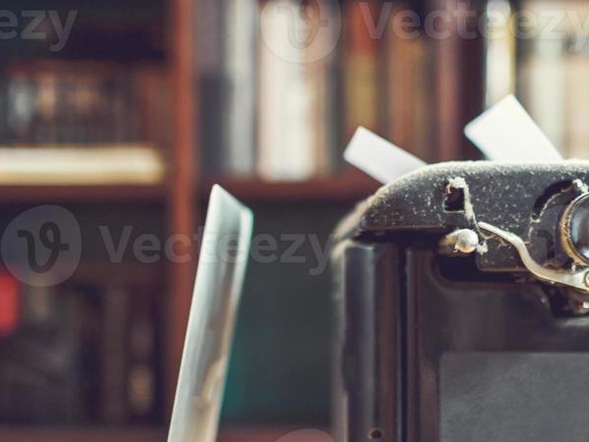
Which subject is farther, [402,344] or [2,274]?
[2,274]

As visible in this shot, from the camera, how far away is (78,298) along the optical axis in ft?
6.45

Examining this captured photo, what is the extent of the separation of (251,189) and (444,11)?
1.50 feet

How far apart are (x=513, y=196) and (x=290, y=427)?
49.4 inches

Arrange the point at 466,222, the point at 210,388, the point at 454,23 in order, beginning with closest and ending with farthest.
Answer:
the point at 466,222 < the point at 210,388 < the point at 454,23

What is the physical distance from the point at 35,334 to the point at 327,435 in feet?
1.88

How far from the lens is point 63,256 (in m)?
2.13

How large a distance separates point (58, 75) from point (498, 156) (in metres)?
1.29

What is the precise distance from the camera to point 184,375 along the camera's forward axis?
0.73 metres

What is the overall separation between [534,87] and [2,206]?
1.09 metres

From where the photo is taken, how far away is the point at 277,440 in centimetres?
186

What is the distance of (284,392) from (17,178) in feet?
2.32

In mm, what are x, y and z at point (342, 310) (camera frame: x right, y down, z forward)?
(38, 70, 808)

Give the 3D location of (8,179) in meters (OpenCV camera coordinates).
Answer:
(-0.51, -0.07, 1.91)

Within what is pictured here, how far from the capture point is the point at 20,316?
201 centimetres

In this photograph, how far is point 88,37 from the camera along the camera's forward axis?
206 centimetres

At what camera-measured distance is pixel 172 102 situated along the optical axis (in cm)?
187

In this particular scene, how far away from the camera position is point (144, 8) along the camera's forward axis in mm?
2210

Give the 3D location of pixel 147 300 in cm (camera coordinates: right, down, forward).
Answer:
(-27, 15, 192)

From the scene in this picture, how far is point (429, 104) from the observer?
1.85 meters

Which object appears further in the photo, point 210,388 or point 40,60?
point 40,60

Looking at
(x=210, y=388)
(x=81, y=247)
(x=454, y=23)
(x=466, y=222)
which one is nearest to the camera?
(x=466, y=222)

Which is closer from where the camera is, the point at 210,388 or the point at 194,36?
the point at 210,388
